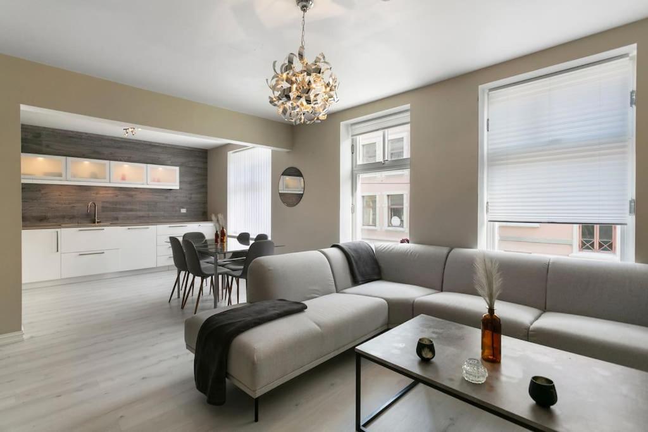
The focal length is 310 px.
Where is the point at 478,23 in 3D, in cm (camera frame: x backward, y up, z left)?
(-239, 150, -121)

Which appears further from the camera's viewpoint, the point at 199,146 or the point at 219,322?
the point at 199,146

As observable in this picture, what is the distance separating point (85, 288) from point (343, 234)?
4.24 m

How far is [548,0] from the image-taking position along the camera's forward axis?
212 centimetres

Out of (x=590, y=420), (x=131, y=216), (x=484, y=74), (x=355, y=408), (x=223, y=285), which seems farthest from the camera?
(x=131, y=216)

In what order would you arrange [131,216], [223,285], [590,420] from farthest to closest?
1. [131,216]
2. [223,285]
3. [590,420]

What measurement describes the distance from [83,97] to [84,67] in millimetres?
308

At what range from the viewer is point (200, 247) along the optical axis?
159 inches

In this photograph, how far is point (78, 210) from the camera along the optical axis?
5789 millimetres

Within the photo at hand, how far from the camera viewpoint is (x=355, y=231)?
461 centimetres

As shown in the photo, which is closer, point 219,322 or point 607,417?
point 607,417

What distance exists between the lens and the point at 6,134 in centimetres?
291

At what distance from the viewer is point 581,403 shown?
1.26 meters

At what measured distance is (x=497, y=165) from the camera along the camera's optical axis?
10.7ft

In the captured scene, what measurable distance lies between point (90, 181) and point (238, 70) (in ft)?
14.3

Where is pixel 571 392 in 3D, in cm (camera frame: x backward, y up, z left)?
(-134, -77, -108)

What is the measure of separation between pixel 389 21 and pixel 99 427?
333 cm

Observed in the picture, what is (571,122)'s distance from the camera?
279 cm

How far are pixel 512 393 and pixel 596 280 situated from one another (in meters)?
1.69

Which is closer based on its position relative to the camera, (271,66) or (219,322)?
(219,322)

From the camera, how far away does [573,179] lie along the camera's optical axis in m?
2.79

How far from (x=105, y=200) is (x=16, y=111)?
352cm

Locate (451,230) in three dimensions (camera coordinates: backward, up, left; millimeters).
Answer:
(-3453, -164, -1440)
